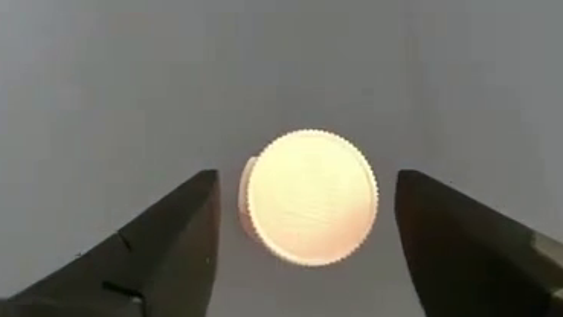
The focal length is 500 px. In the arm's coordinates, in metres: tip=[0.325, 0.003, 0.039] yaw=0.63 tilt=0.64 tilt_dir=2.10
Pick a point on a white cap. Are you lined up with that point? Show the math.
White cap: at (310, 200)
Where the gripper would land if lowered straight down: (321, 196)
Gap right in the image ≈ -0.005 m
Gap up in the image ≈ -0.003 m
Image right, in the arm's axes = (cos(yaw), sin(yaw)) = (cos(0.63), sin(0.63)) = (0.808, 0.589)
Image up, in the arm's axes = (-sin(yaw), cos(yaw)) = (-0.589, 0.808)
Move = gap right * image right + gap up * image up = -0.005 * (0.808, 0.589) + (-0.003) * (-0.589, 0.808) = (-0.002, -0.005) m
New position = tip + move = (0.325, 0.003) + (-0.002, -0.005) = (0.323, -0.002) m
Distance to move = sqrt((-0.002)^2 + (-0.005)^2) = 0.005 m
Lined up (within 0.02 m)? 0.005 < 0.02, so yes
